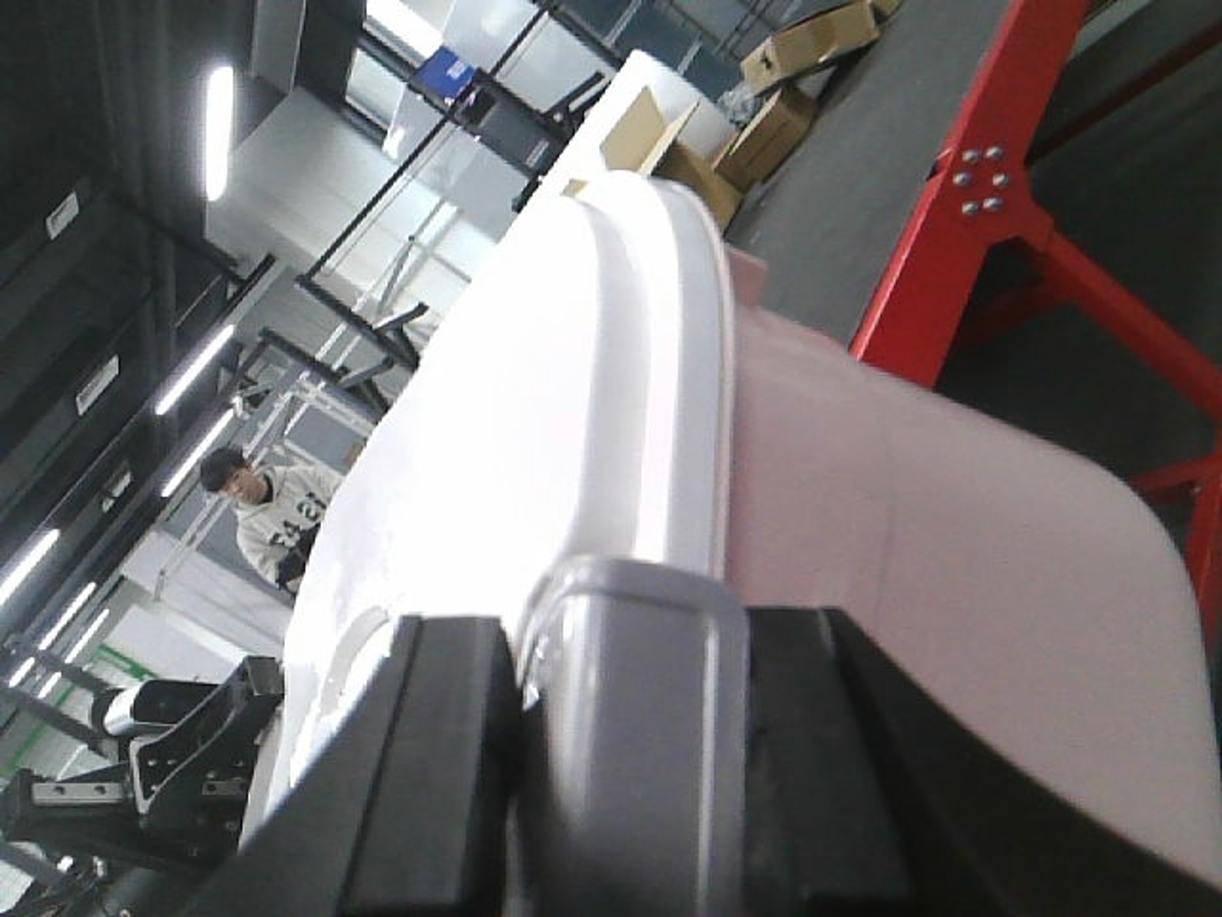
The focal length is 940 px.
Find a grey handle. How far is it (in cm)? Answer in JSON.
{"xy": [629, 648], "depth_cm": 9.6}
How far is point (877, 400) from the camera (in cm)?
15.8
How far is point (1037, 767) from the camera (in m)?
0.151
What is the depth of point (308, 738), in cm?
23.7
